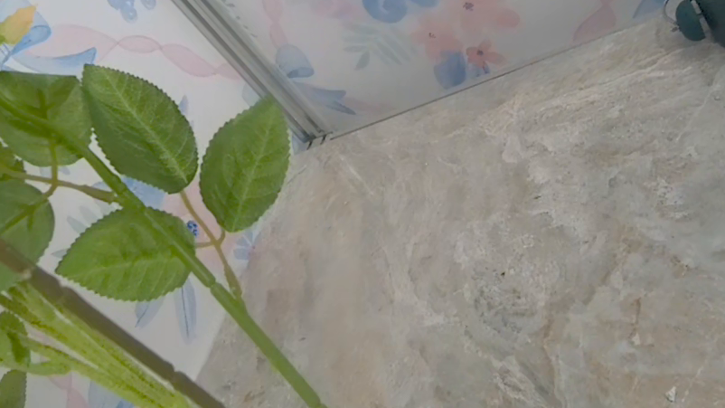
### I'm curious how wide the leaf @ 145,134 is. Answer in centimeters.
4.3

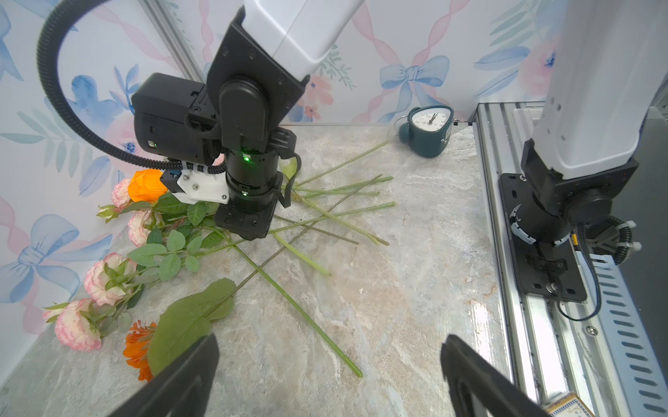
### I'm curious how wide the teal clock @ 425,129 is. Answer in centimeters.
9.1

